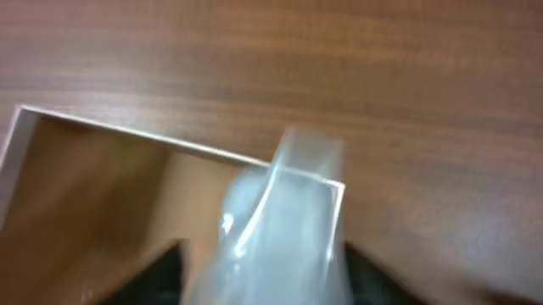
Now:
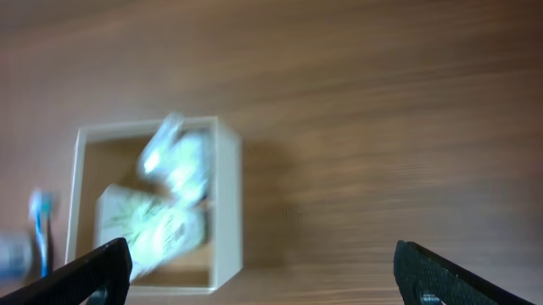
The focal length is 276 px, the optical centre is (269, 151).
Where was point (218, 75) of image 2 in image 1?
[309, 53]
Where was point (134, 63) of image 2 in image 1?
out of view
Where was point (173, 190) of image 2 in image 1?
out of view
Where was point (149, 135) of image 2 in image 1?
[187, 146]
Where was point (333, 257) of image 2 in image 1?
out of view
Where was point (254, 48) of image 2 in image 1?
[381, 25]
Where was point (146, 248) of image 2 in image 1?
out of view
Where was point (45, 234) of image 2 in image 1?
out of view
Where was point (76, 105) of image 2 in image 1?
[46, 32]
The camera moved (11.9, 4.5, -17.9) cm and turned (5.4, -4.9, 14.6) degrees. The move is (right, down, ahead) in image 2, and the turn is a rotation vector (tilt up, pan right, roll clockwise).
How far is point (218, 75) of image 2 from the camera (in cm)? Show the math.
Match in image 1: (309, 53)
Lens distortion: small
Without the rotation = (309, 53) rotated by (-5.4, 4.9, -14.6) degrees = (309, 71)
Parallax in x = 309 − 218 = 91 px
Pixels from centre = 309 − 269 = 40 px
Depth = (focal length × move right − pixels from centre × move ahead) ÷ parallax = (276 × 11.9 − 40 × (-17.9)) ÷ 91 = (3284.4 − (-716)) ÷ 91 = 4000.4 ÷ 91 = 44.0 cm
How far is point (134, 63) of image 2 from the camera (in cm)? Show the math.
Match in image 1: out of view, so can't triangulate
Depth by eye ≈ 47.2 cm
